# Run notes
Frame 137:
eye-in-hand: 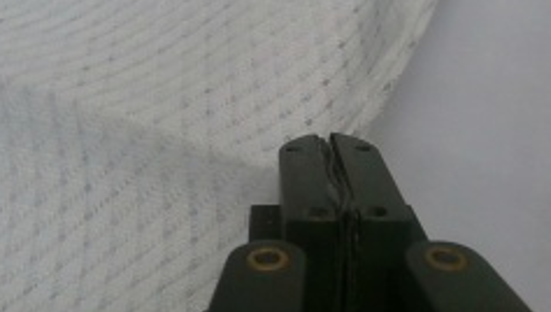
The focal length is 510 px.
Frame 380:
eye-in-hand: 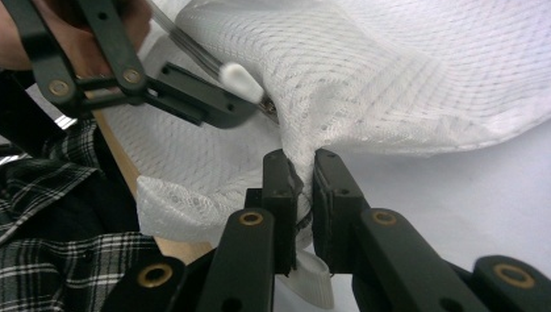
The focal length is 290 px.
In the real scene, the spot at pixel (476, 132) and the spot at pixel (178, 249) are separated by 7.1 inches, point to point.
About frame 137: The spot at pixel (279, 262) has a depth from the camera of 2.8 inches.
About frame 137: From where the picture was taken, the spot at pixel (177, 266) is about 4.7 inches away.
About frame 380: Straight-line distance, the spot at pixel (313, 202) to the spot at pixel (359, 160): 3.9 inches.
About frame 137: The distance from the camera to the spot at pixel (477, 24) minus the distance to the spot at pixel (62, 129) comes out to 1.2 inches.
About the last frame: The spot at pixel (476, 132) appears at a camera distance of 6.0 inches.
